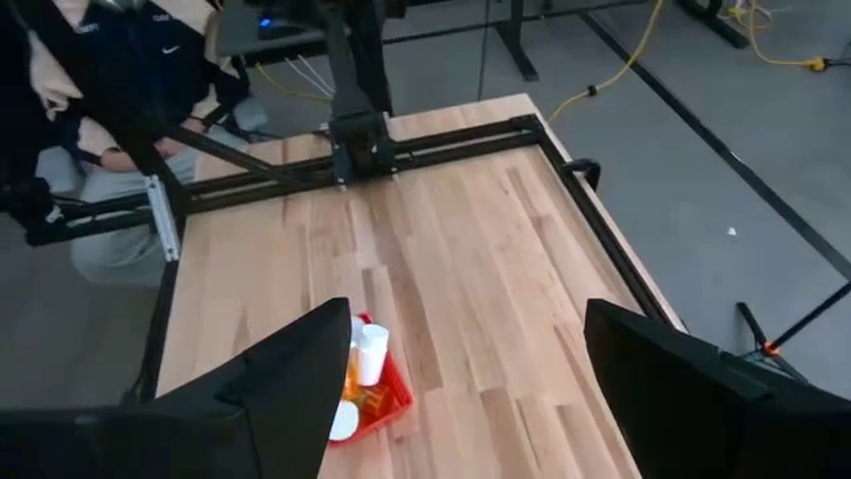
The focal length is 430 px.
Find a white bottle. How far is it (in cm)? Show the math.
Location: (374, 341)
Edge pixels: (369, 384), (375, 324)
Span in pixels = sqrt((375 - 369)^2 + (384 - 324)^2) = 60 px
True span: about 7.5 cm
Depth = focal length * true span / span in pixels = 430 * 7.5 / 60 = 53.8 cm
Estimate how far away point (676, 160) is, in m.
2.078
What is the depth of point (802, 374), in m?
1.384
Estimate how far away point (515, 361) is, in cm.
61.5
